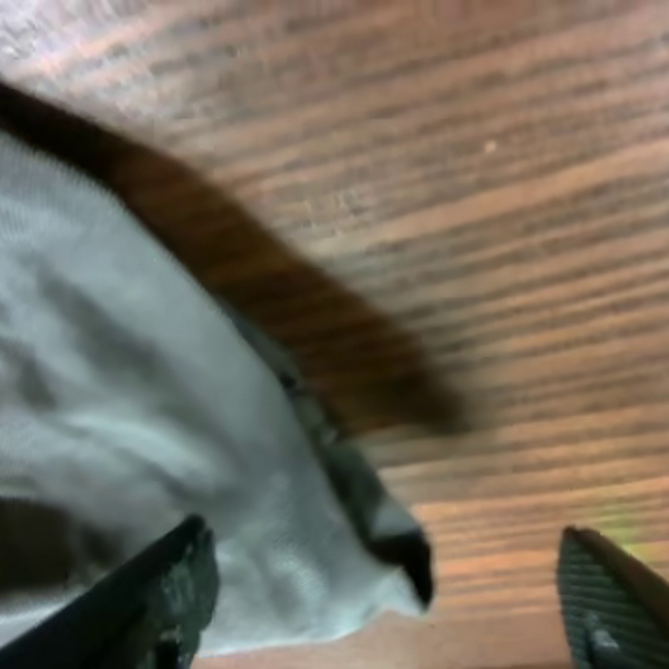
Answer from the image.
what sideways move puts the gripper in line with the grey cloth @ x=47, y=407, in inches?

left: 2 inches

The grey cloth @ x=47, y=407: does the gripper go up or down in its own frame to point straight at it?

up

